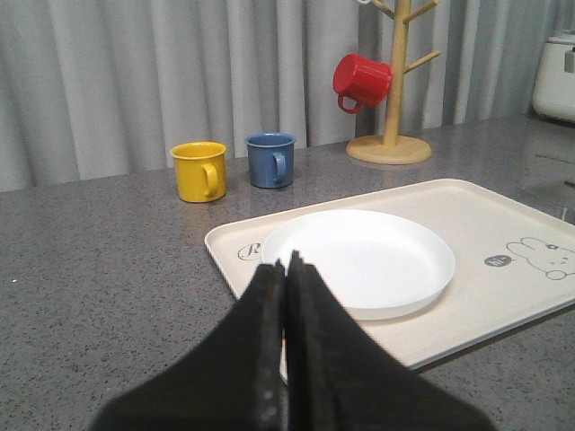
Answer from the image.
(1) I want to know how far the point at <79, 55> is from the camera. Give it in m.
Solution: 0.656 metres
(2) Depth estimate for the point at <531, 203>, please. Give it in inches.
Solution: 23.0 inches
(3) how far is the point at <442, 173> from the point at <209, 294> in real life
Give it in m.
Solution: 0.450 metres
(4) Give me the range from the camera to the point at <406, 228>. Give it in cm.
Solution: 48.9 centimetres
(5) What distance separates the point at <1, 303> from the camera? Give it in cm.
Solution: 40.9 centimetres
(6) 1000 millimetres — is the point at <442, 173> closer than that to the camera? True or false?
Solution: true
